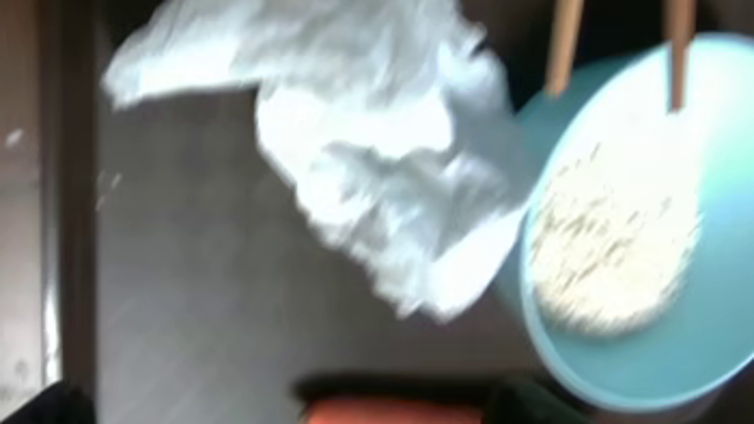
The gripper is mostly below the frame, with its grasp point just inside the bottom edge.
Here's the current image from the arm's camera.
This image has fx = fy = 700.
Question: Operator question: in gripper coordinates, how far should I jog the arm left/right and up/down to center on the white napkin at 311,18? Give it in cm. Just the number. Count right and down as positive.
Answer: 0.7, -2.9

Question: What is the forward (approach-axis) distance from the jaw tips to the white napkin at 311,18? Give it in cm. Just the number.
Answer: 10.5

